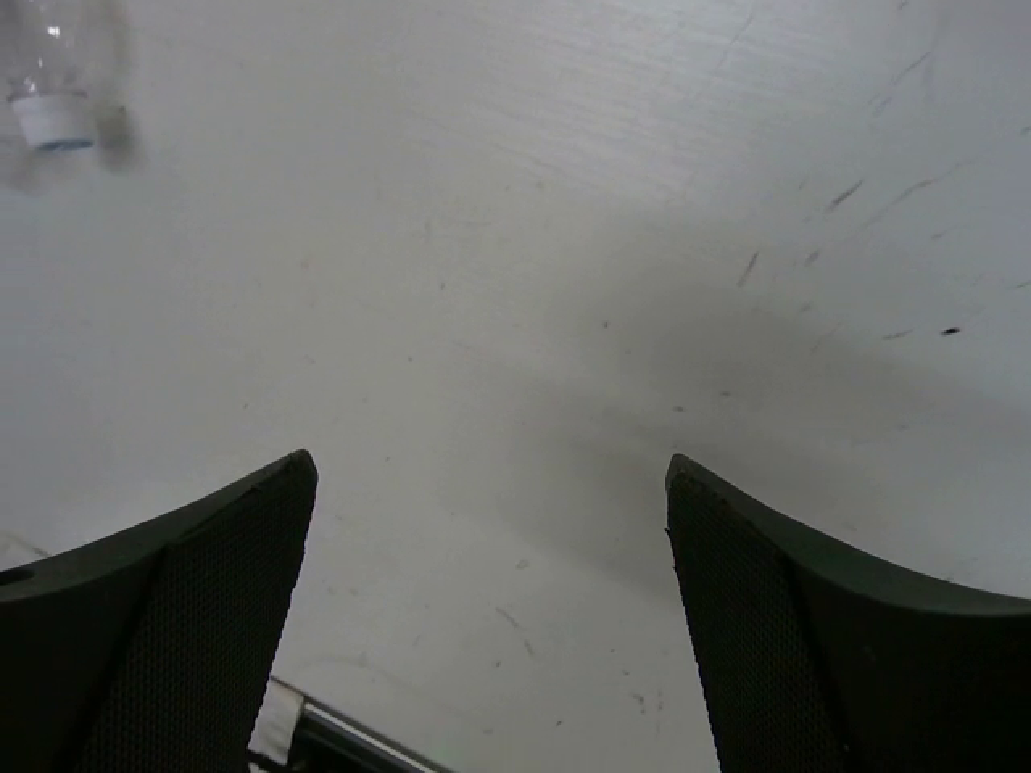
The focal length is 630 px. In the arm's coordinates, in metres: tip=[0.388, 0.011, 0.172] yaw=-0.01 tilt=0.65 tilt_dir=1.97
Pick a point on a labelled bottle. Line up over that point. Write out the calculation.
Labelled bottle: at (44, 31)
Where the gripper would land: (601, 337)
Error right in the picture: about -0.302 m
Error up in the picture: about 0.146 m
Picture right, in the arm's axes = (cos(yaw), sin(yaw)) = (cos(-0.01), sin(-0.01)) = (1.000, -0.010)
Picture up, in the arm's axes = (-sin(yaw), cos(yaw)) = (0.010, 1.000)
Move = error right * picture right + error up * picture up = -0.302 * (1.000, -0.010) + 0.146 * (0.010, 1.000) = (-0.301, 0.149) m
Goal = tip + move = (0.388, 0.011) + (-0.301, 0.149) = (0.087, 0.160) m
Length of the move = sqrt((-0.301)^2 + 0.149^2) = 0.336 m
Lined up to begin with (within 0.02 m)? 0.336 >= 0.02, so no
